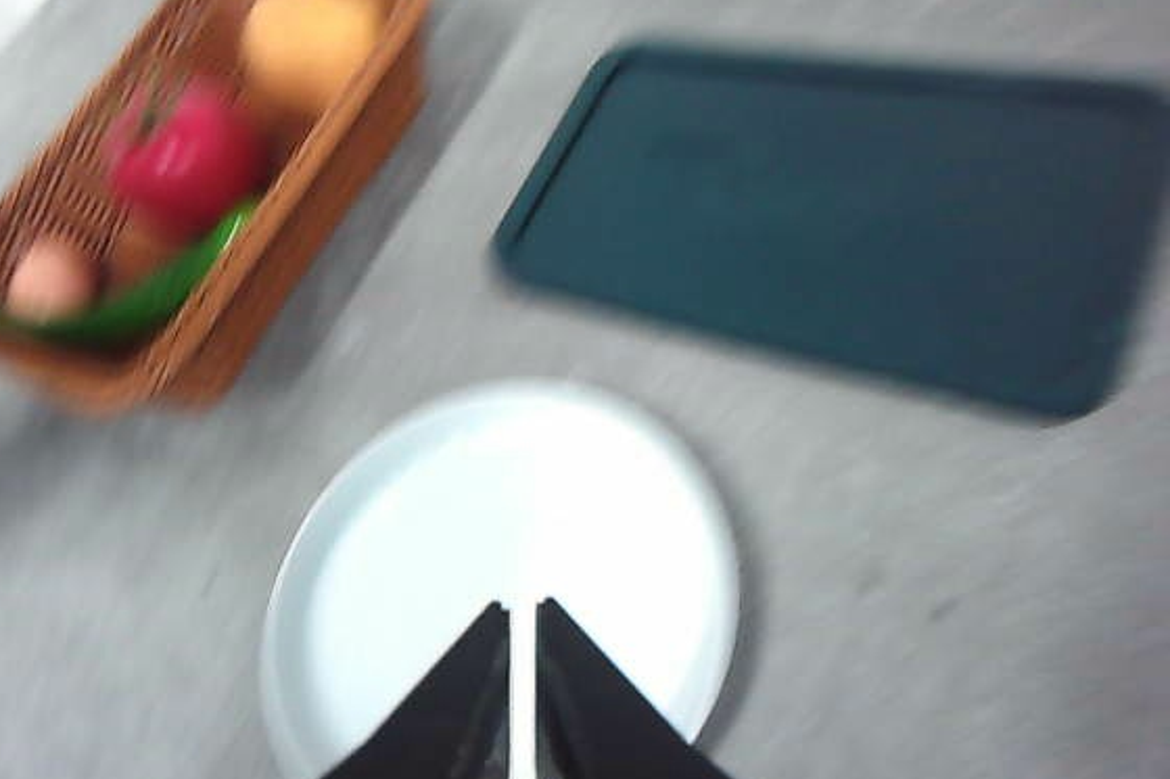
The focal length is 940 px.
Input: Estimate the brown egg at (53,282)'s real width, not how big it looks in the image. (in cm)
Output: 4.3
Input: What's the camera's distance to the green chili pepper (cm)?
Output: 48.3
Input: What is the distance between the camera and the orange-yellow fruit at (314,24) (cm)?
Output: 49.5
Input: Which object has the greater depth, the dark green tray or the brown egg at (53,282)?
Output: brown egg
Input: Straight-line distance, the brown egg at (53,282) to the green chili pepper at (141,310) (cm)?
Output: 6.1
